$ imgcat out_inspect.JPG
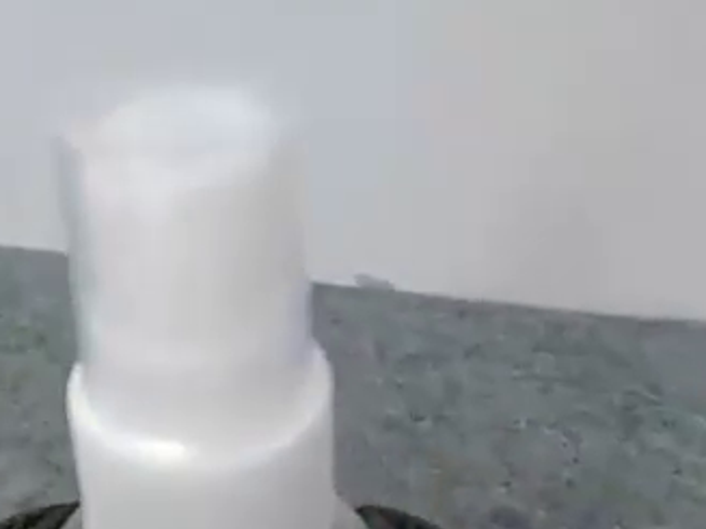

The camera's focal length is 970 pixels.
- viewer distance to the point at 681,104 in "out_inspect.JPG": 35 centimetres
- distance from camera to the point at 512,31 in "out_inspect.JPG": 33 centimetres
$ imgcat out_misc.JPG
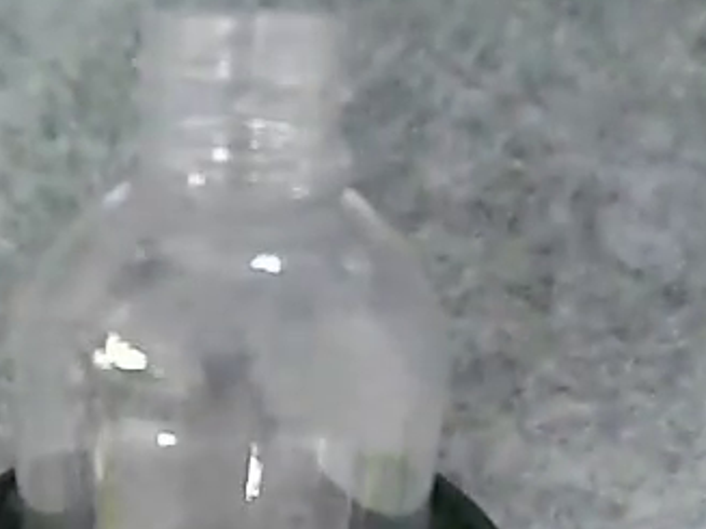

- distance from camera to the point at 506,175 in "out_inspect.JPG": 37 centimetres
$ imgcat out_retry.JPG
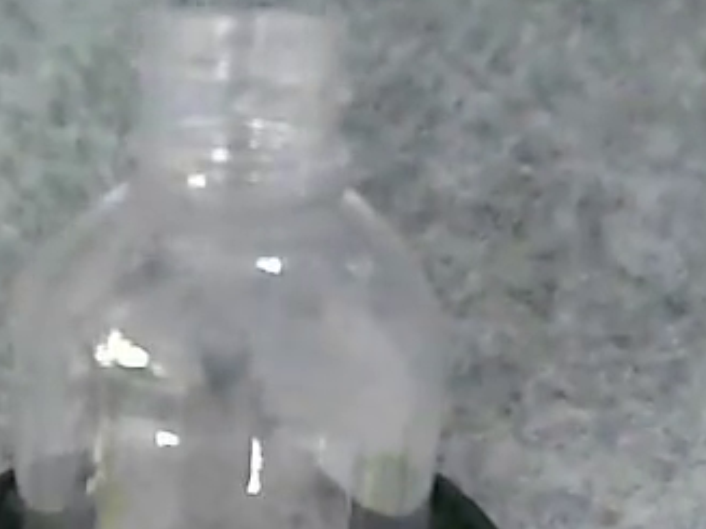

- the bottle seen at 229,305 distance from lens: 11 centimetres
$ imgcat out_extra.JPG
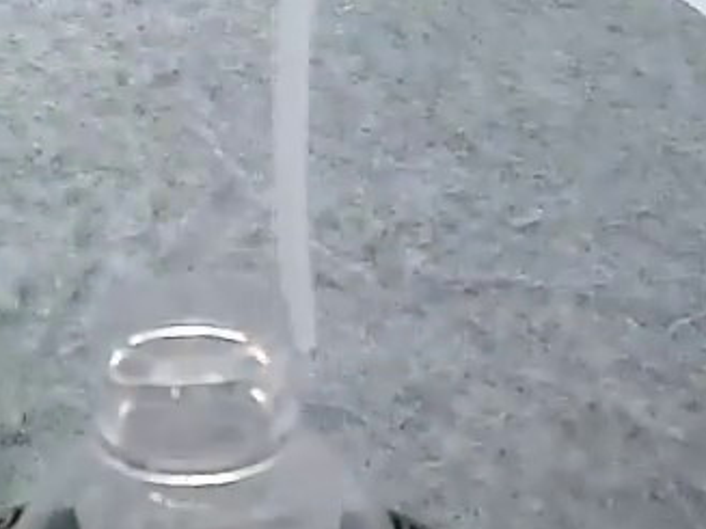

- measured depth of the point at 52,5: 33 centimetres
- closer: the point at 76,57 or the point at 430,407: the point at 430,407
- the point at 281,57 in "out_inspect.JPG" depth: 34 centimetres
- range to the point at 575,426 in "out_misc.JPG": 13 centimetres
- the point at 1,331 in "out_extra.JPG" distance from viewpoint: 25 centimetres
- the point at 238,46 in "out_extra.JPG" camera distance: 34 centimetres
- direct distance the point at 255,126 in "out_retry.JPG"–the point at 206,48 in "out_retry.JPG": 1 centimetre
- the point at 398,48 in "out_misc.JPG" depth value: 11 centimetres
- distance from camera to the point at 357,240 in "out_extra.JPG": 30 centimetres
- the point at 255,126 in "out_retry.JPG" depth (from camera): 11 centimetres
